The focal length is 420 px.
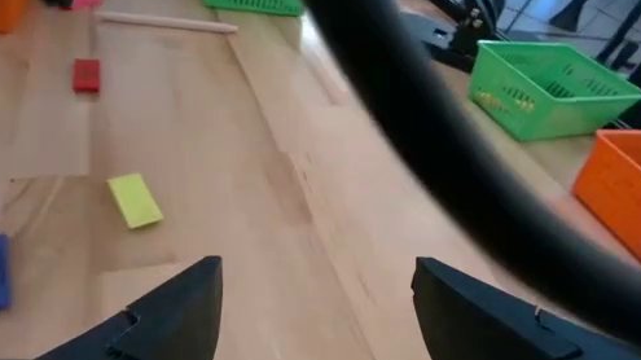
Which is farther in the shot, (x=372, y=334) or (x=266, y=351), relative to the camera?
(x=372, y=334)

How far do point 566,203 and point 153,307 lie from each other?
396 mm

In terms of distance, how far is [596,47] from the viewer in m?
3.498

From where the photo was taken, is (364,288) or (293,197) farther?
(293,197)

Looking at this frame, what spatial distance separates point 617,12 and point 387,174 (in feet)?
13.361

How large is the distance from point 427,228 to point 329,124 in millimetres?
129

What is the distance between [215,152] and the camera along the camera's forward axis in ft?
1.019

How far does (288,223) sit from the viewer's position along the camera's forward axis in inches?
10.93

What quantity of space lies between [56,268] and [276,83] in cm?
26.3

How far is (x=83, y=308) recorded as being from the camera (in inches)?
7.72

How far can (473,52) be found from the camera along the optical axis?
0.539 m

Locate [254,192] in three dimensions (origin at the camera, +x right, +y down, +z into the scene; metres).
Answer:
(-0.047, 0.009, 0.291)

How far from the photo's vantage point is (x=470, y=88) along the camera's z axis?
0.488m

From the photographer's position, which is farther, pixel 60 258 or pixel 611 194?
pixel 611 194

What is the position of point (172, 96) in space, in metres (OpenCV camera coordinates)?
(-0.126, -0.071, 0.350)

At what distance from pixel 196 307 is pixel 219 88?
0.324 m

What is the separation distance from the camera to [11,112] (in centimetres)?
28.5

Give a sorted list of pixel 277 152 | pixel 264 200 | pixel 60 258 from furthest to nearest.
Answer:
pixel 277 152 → pixel 264 200 → pixel 60 258

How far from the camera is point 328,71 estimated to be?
0.455 m

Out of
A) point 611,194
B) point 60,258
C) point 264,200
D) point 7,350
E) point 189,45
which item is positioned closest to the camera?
point 7,350

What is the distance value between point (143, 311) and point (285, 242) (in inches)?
7.71

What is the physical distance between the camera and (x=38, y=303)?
0.192 meters

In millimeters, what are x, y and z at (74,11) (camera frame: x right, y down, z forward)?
(-252, -173, 414)
